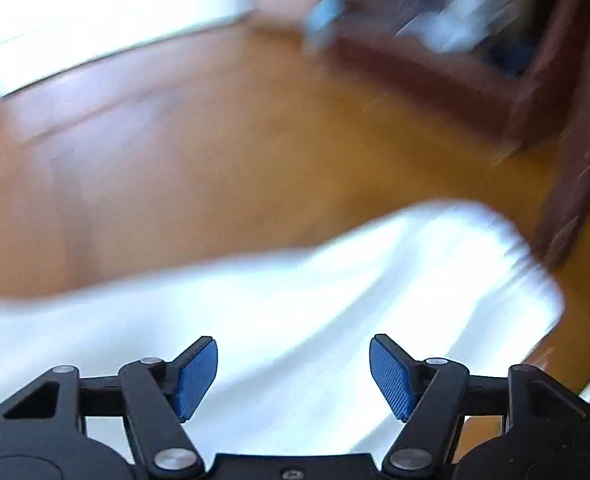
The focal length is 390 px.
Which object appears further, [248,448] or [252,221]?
[252,221]

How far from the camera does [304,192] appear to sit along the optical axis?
1.092 ft

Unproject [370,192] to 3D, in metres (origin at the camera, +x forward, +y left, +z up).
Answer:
(0.329, -0.063, 0.040)

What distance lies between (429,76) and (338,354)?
359 millimetres

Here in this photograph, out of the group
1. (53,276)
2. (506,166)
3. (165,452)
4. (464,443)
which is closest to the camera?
(165,452)

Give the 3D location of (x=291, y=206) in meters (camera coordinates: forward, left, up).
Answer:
(0.320, 0.003, 0.027)

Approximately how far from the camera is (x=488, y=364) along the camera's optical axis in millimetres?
208

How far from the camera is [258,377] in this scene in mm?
208

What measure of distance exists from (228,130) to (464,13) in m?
0.406

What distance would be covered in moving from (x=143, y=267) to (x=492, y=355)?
243mm

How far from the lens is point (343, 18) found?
524 millimetres

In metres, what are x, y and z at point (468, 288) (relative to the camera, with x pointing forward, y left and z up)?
(0.242, -0.113, -0.031)

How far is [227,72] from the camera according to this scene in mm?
566

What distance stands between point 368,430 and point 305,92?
41.9cm

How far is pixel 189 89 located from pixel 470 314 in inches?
18.61

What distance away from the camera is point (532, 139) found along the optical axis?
39.2cm

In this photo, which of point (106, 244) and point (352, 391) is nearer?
point (352, 391)

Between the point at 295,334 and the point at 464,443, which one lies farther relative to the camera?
the point at 295,334

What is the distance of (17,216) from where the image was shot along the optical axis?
1.095 feet

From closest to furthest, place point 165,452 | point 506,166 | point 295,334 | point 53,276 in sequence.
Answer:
point 165,452 < point 295,334 < point 53,276 < point 506,166

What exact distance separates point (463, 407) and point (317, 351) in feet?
0.492

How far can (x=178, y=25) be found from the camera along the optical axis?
2.846 ft

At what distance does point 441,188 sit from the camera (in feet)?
1.087
